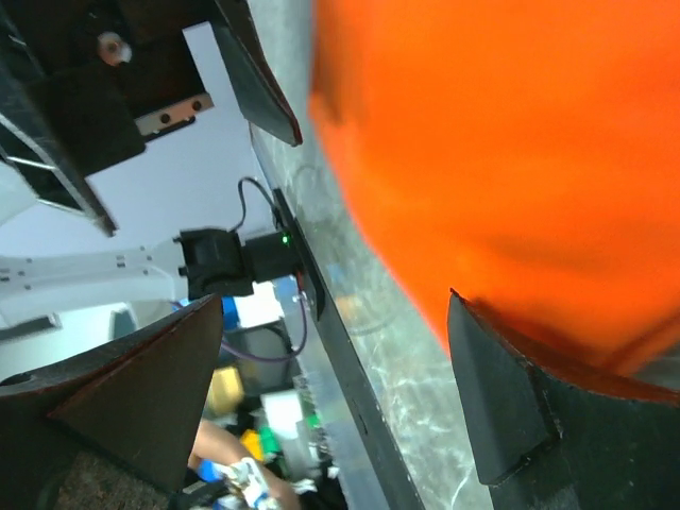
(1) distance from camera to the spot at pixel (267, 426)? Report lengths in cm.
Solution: Its depth is about 240.0 cm.
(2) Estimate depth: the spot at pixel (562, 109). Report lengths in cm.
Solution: The depth is 10.8 cm.
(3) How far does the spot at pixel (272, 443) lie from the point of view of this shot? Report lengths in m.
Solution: 2.268 m.
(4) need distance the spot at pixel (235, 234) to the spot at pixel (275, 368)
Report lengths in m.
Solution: I get 2.141 m.
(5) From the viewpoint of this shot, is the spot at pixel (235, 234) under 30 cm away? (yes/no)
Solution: no
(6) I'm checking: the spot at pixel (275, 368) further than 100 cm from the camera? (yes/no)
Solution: yes
